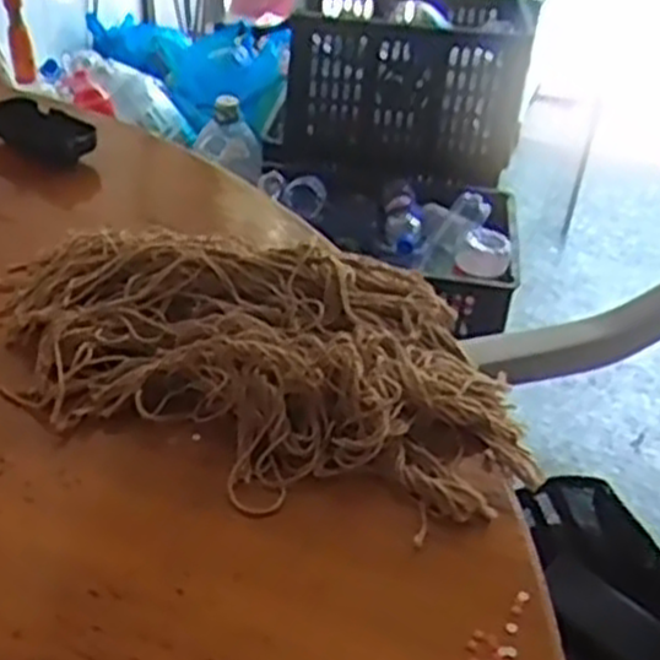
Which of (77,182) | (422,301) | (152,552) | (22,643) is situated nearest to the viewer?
(22,643)

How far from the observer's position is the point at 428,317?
640 millimetres

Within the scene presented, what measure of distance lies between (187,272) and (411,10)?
1309 millimetres

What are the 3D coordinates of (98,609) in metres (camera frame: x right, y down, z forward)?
(-0.109, 0.132, 0.450)

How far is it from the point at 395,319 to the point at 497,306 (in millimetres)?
1065

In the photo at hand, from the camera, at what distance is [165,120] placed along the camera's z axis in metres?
2.187

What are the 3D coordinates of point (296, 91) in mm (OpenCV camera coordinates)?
(-63, -435, 1809)

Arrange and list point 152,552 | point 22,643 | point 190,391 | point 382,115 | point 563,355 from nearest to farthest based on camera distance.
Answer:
point 22,643 → point 152,552 → point 190,391 → point 563,355 → point 382,115

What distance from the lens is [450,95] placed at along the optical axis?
5.840 ft

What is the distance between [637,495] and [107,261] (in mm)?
1239

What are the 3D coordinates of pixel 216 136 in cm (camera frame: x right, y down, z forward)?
(-21.8, -37.0, 188.3)

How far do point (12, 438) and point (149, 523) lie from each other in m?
0.101

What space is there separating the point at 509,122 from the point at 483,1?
231mm

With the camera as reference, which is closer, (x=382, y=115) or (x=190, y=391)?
(x=190, y=391)

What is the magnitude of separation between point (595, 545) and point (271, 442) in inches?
21.84

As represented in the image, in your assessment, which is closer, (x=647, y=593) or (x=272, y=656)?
(x=272, y=656)

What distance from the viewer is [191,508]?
1.666 feet

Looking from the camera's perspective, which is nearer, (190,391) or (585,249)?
(190,391)

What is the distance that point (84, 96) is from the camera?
211.2 centimetres

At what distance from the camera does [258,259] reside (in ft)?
2.092

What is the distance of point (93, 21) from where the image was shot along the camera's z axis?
2.547 m

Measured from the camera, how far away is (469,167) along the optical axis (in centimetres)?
196.1

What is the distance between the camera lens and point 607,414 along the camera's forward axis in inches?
71.84
